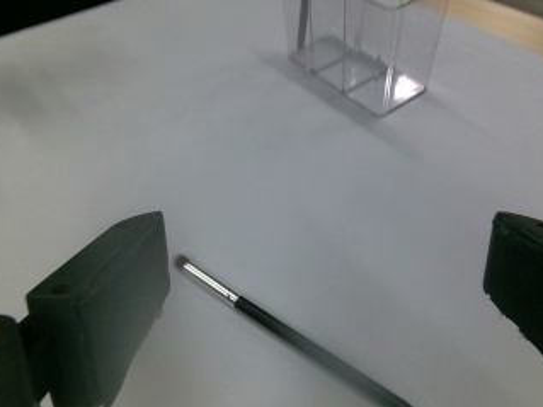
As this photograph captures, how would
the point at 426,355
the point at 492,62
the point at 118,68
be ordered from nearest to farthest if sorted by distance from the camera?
the point at 426,355 < the point at 492,62 < the point at 118,68

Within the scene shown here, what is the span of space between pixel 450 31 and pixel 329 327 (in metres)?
0.313

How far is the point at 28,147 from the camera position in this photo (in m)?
0.320

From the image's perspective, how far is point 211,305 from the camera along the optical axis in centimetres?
20.9

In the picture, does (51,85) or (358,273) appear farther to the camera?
(51,85)

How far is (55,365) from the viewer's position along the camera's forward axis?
0.212 ft

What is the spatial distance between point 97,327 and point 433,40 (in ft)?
0.914

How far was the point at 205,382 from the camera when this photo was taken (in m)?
0.185

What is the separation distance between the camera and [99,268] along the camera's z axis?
0.071m

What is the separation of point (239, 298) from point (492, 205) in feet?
0.544

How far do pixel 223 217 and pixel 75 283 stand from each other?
0.181 meters

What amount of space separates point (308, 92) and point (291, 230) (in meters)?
0.142

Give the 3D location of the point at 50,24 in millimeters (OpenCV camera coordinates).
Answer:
(-269, -218, 464)

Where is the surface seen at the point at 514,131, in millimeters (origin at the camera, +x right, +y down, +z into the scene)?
(178, -52, 258)

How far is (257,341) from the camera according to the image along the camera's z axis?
0.634ft

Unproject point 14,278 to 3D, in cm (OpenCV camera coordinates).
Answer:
(-15.9, 4.7, 23.9)

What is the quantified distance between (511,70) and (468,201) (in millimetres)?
155

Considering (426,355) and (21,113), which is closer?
(426,355)

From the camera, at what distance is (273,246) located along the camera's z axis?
228 mm

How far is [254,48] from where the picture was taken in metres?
0.373

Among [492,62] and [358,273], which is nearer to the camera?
[358,273]

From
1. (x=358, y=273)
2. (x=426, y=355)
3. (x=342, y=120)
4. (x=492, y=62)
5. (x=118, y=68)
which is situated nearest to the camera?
(x=426, y=355)

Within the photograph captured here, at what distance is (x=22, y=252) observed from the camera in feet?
0.822
